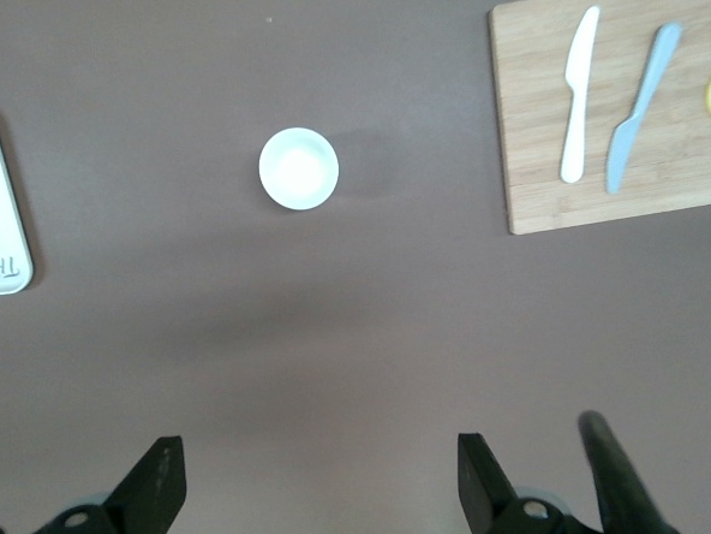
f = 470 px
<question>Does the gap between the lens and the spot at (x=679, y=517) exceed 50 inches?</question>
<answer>no</answer>
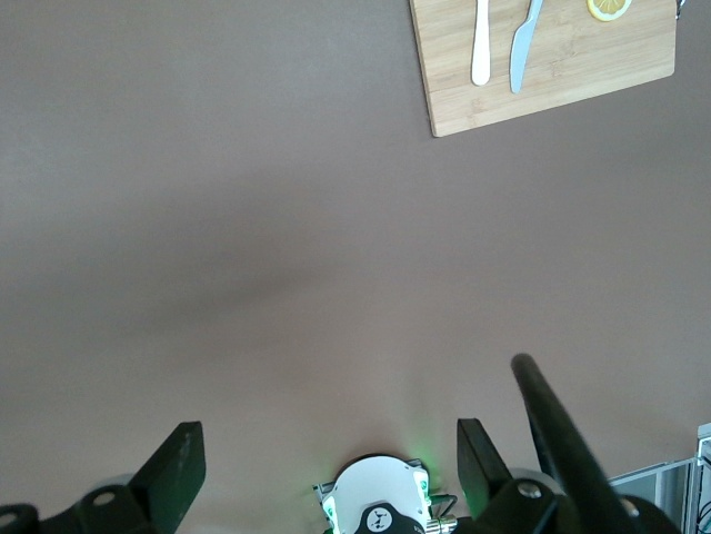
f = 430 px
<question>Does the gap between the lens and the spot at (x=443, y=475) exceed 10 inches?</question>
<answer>yes</answer>
